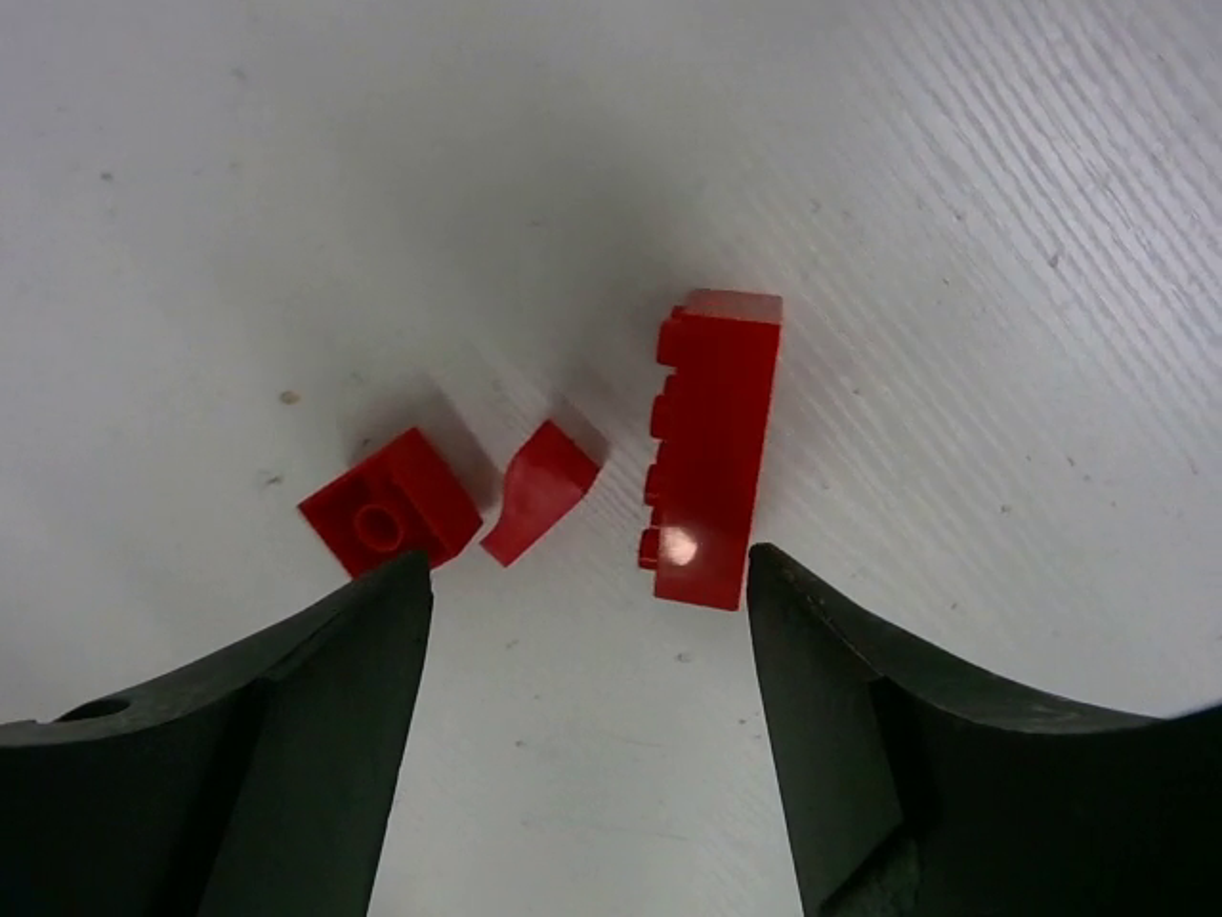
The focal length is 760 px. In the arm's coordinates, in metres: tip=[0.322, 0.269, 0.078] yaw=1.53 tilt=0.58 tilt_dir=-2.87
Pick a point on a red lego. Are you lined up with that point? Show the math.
Red lego: at (548, 476)
Spot straight below the gripper: (630, 482)
Offset right in the picture ≈ -0.017 m
Offset up in the picture ≈ 0.006 m
Picture right, in the arm's axes = (cos(yaw), sin(yaw)) = (cos(1.53), sin(1.53)) = (0.041, 0.999)
Picture up, in the arm's axes = (-sin(yaw), cos(yaw)) = (-0.999, 0.041)
Move = offset right · picture right + offset up · picture up = -0.017 · (0.041, 0.999) + 0.006 · (-0.999, 0.041) = (-0.007, -0.017) m
New position = tip + move = (0.322, 0.269) + (-0.007, -0.017) = (0.315, 0.252) m
Distance to move = √((-0.007)² + (-0.017)²) = 0.018 m
Lined up (within 0.02 m)? 0.018 < 0.02, so yes
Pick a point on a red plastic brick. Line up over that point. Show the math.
Red plastic brick: at (718, 339)
Spot straight below the gripper: (630, 482)
Offset right in the picture ≈ 0.023 m
Offset up in the picture ≈ 0.042 m
Picture right, in the arm's axes = (cos(yaw), sin(yaw)) = (cos(1.53), sin(1.53)) = (0.041, 0.999)
Picture up, in the arm's axes = (-sin(yaw), cos(yaw)) = (-0.999, 0.041)
Move = offset right · picture right + offset up · picture up = 0.023 · (0.041, 0.999) + 0.042 · (-0.999, 0.041) = (-0.041, 0.025) m
New position = tip + move = (0.322, 0.269) + (-0.041, 0.025) = (0.281, 0.294) m
Distance to move = √((-0.041)² + 0.025²) = 0.048 m
Lined up already (within 0.02 m)? 0.048 ≥ 0.02, so no
